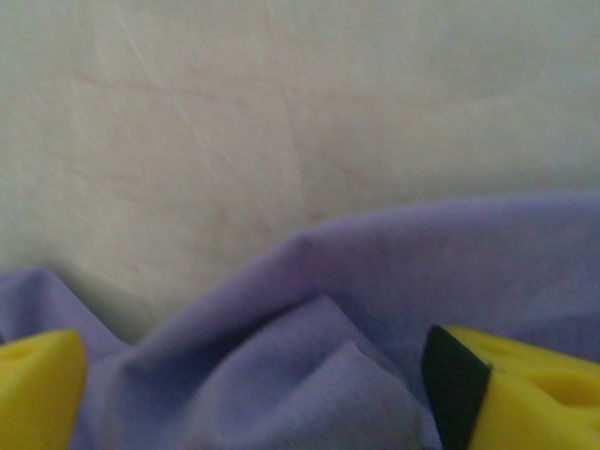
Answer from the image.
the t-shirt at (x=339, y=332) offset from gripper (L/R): right: 0.8 inches
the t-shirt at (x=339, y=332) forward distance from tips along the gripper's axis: 0.3 inches
